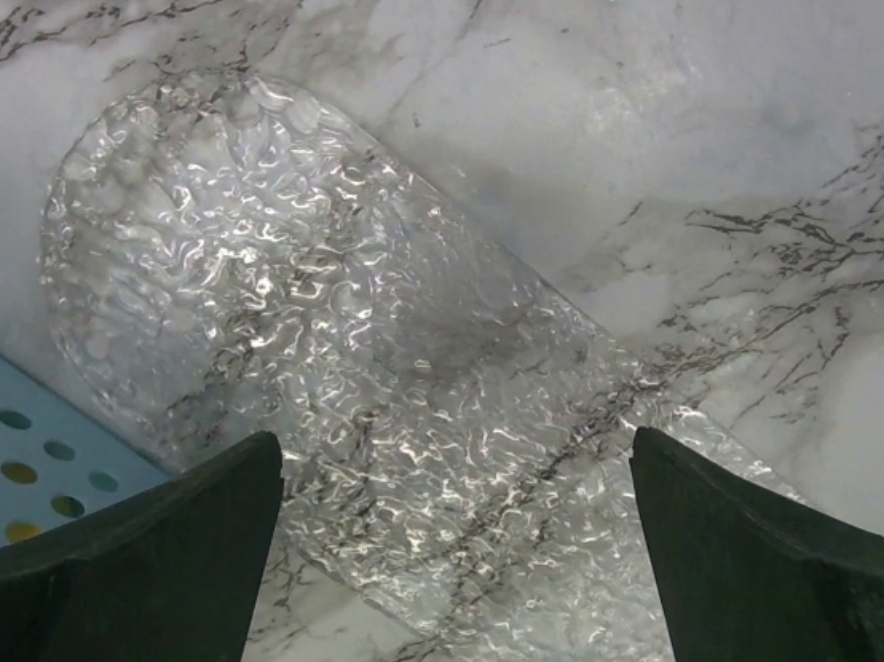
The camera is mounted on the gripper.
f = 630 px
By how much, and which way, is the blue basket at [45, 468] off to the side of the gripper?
It comes to 11.1 centimeters left.

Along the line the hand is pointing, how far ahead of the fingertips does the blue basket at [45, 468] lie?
Approximately 0.5 centimeters.

